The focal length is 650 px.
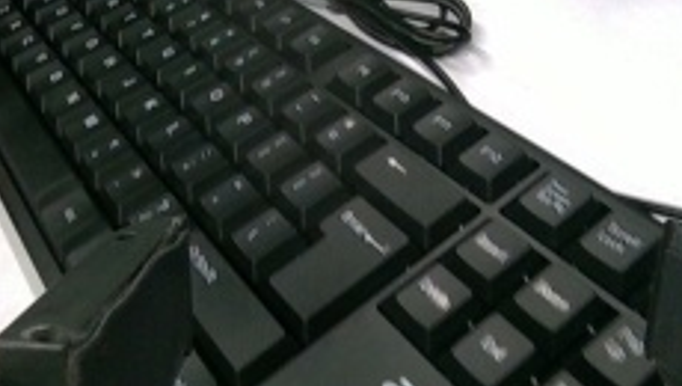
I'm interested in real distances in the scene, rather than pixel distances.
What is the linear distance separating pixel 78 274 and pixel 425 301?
0.089 m

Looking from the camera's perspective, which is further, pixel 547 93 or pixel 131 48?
pixel 131 48

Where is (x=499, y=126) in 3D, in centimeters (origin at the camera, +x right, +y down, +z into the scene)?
(4.5, -1.9, 18.4)

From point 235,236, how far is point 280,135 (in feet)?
0.125

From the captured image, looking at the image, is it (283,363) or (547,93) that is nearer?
(283,363)

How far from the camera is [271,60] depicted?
0.225 m

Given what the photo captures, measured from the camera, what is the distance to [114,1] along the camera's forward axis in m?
0.278

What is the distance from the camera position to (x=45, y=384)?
6.2 centimetres

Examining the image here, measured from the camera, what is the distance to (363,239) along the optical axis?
163 millimetres

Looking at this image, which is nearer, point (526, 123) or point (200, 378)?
point (200, 378)

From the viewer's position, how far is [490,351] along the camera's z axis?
0.447ft

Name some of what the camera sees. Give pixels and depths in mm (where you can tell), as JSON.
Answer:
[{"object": "loose cable", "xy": [381, 1]}, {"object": "keyboard", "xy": [351, 250], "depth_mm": 162}]

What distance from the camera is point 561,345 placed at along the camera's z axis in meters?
0.136

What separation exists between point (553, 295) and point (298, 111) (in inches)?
3.88

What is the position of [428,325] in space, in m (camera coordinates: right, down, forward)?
(0.020, 0.030, 0.144)

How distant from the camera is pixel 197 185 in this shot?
7.50 inches

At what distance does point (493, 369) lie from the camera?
134 mm

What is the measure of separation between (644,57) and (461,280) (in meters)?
0.125
